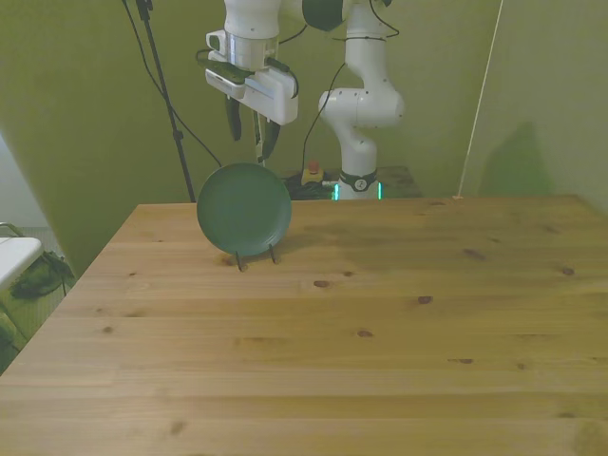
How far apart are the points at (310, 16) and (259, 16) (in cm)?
8.8
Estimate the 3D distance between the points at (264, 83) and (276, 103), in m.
0.038
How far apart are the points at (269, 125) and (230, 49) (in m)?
0.137
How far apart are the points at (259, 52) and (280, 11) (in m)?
0.089
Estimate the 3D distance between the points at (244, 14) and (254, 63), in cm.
6.9
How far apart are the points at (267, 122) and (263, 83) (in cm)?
7.2
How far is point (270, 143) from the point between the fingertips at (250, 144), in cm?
6.0
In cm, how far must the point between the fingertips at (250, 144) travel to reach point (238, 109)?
7.0
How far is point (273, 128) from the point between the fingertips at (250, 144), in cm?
8.8
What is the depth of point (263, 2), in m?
0.534
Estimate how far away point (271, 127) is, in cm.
67.3
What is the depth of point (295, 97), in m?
0.618
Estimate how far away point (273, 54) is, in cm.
60.2
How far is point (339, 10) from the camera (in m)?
0.580
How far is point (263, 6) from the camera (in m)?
0.538
